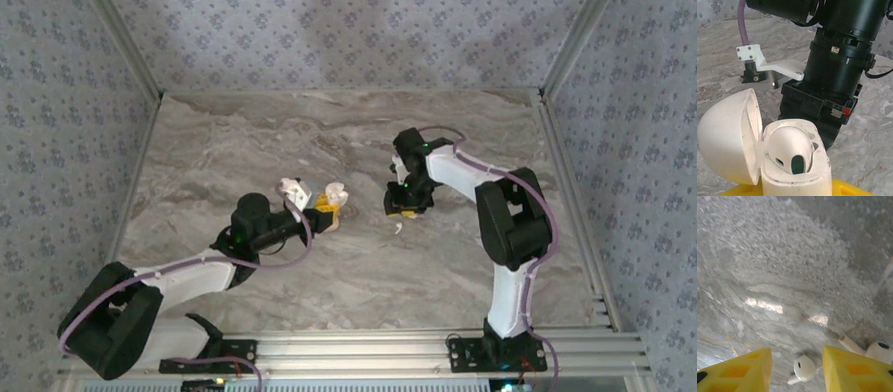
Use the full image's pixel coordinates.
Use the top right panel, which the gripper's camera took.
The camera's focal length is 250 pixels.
how wide would u say the lid located at (728, 139) is
Use mm.
Answer:
19 mm
What's the depth to the case located at (795, 187) in mm?
Answer:
62 mm
